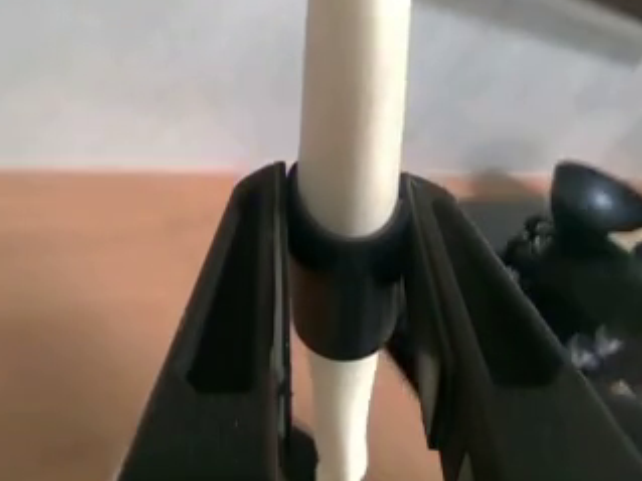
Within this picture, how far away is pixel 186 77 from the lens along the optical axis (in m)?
0.781

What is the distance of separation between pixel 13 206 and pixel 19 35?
6.74 inches

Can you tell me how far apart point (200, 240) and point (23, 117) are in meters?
0.239

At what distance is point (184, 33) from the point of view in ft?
2.397

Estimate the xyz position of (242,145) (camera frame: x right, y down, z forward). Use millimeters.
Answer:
(-112, -135, 927)

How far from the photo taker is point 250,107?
88.0 centimetres

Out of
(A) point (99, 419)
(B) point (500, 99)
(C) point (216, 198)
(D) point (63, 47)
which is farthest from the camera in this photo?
(B) point (500, 99)

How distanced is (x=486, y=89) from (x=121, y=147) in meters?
0.525

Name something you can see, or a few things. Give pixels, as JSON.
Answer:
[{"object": "handle", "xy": [349, 97]}]

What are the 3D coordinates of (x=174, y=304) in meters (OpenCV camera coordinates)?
(-0.153, 0.066, 0.680)

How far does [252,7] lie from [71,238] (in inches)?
13.08

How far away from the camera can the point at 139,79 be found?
0.749m

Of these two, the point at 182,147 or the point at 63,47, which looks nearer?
the point at 63,47

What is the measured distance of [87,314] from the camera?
611 millimetres

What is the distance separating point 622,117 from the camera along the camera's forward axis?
1288 millimetres

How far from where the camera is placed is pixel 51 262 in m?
0.632

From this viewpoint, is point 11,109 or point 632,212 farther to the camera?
point 632,212

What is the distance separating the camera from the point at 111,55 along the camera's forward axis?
27.65 inches
